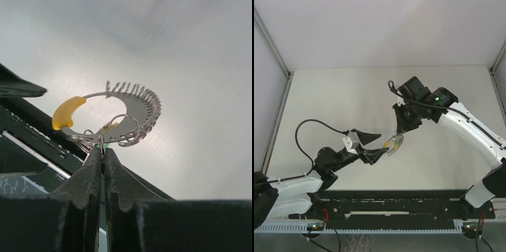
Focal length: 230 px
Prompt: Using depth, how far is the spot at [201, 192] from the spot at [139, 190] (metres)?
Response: ~0.348 meters

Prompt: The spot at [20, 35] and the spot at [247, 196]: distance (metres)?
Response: ~0.451 meters

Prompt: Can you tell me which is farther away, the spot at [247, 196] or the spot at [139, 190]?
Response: the spot at [247, 196]

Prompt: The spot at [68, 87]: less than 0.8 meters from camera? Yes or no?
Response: yes

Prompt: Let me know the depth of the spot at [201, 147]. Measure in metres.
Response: ~0.363 meters

